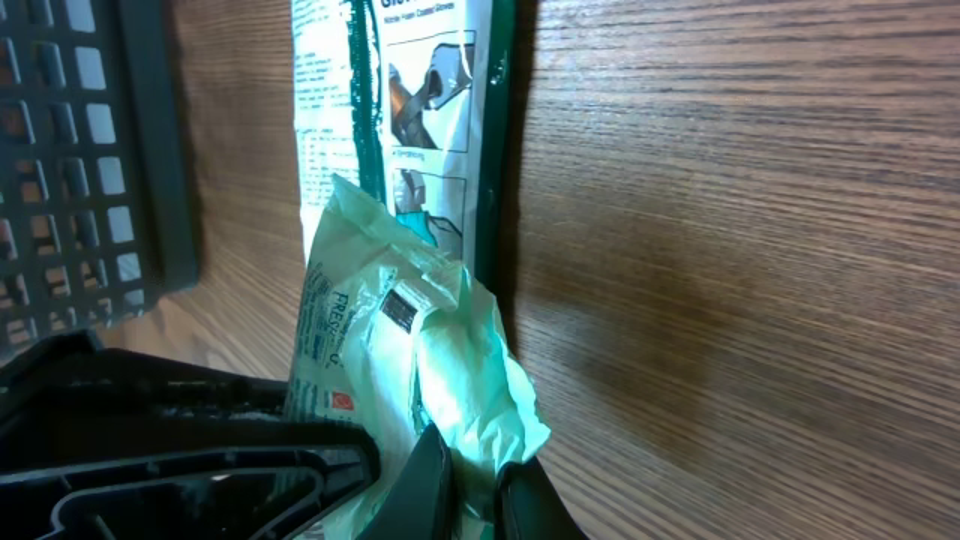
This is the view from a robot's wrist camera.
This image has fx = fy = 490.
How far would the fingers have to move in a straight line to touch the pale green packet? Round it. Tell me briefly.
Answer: Approximately 2 centimeters.
